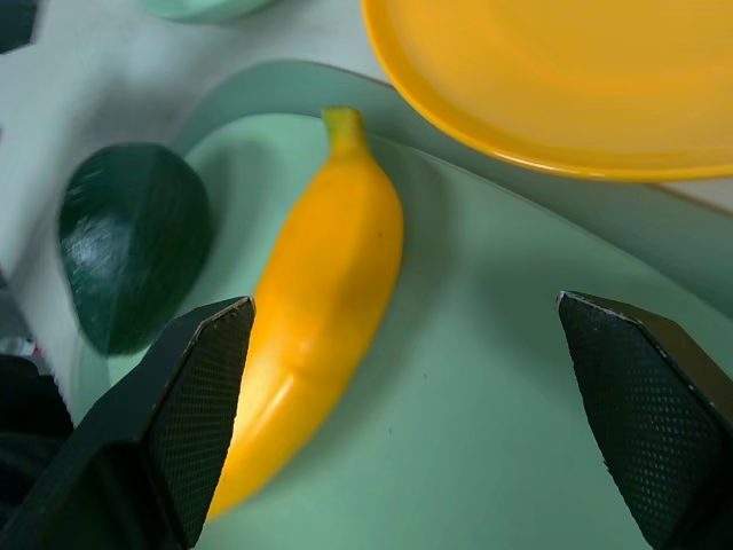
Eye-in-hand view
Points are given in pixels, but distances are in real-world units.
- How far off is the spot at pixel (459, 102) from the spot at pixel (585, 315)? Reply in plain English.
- Taking depth into account, the spot at pixel (585, 315) and the spot at pixel (459, 102) are 79 mm apart.
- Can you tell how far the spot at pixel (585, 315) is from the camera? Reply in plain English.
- Along the camera's viewing axis, the spot at pixel (585, 315) is 87 mm out.
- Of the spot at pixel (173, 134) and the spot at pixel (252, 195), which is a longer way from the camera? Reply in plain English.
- Between the spot at pixel (173, 134) and the spot at pixel (252, 195), the object deeper in the scene is the spot at pixel (173, 134).
